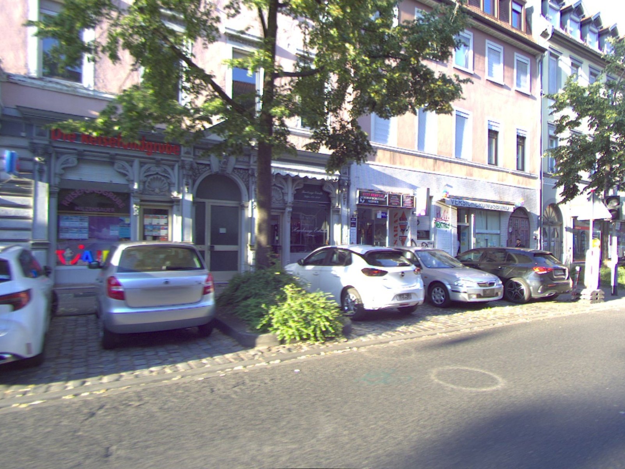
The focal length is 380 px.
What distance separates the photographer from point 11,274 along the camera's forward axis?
4.31m

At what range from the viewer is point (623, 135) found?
51.0ft

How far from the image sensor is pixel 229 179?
1277 cm

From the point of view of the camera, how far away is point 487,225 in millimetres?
19334

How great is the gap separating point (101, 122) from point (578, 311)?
10.3 meters

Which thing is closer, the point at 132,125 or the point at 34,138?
the point at 132,125

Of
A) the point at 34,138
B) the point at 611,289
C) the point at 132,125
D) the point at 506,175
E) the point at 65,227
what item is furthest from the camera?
the point at 506,175

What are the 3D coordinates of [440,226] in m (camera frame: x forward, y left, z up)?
(17.35, -5.77, 0.35)

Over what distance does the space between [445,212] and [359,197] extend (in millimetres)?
5080

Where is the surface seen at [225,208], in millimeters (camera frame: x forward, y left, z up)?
(12724, 2847, 839)

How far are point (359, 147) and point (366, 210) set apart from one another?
992cm

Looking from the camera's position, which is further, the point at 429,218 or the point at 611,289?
the point at 429,218

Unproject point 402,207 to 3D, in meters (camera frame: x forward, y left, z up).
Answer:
(16.72, -3.90, 1.14)

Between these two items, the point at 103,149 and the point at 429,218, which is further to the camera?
the point at 429,218

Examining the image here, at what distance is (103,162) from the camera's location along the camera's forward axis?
10872 millimetres

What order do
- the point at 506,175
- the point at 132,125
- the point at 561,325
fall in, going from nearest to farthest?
the point at 132,125 → the point at 561,325 → the point at 506,175

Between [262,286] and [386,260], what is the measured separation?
2533 millimetres

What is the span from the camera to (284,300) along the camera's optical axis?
21.1 feet

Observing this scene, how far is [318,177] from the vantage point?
1420 cm

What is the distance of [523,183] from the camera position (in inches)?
821

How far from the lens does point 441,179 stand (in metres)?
17.5

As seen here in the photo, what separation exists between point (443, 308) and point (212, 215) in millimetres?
7620

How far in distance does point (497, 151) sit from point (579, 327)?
14777 millimetres
